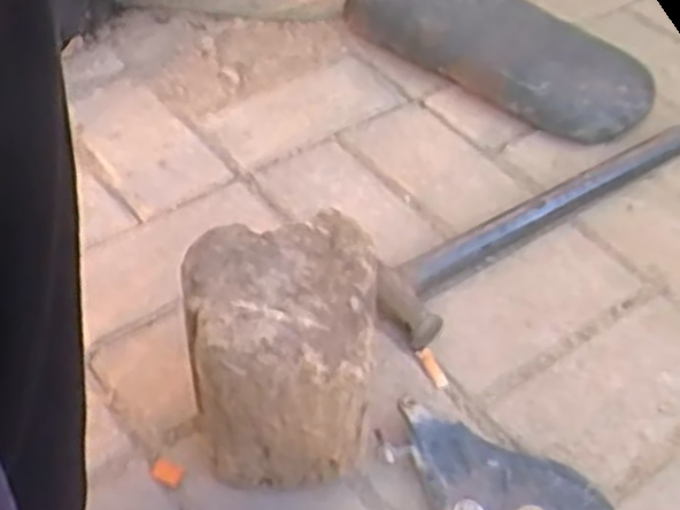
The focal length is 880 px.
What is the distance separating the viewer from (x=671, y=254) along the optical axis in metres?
0.75

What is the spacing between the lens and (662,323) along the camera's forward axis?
0.70 metres

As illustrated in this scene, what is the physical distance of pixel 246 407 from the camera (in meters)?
0.49

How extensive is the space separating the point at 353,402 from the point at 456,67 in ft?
1.68

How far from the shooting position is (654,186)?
0.81 metres

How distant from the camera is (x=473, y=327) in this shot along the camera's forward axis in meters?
0.67

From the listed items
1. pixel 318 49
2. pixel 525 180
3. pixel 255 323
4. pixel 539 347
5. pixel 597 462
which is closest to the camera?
pixel 255 323

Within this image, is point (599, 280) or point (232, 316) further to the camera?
point (599, 280)

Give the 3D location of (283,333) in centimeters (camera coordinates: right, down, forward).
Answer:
(-3.2, 4.4, 49.0)

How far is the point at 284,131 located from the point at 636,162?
330mm

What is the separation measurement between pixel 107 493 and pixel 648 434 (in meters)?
0.37

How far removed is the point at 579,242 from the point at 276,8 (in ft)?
1.64

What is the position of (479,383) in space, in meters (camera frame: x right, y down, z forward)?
(0.101, 0.093, 0.640)

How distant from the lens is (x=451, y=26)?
0.97 meters

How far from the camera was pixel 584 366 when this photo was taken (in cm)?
65.8

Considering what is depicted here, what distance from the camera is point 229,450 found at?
53.3 centimetres

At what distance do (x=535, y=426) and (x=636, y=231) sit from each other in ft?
0.80

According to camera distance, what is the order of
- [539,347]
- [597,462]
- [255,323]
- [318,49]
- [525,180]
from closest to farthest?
[255,323] → [597,462] → [539,347] → [525,180] → [318,49]

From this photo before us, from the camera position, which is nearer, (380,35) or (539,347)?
(539,347)

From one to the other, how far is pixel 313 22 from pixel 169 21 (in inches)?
6.51

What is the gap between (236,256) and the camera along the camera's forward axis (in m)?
0.52

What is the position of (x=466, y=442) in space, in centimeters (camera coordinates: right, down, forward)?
(8.3, 12.3, 57.8)

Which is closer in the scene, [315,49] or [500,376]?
[500,376]
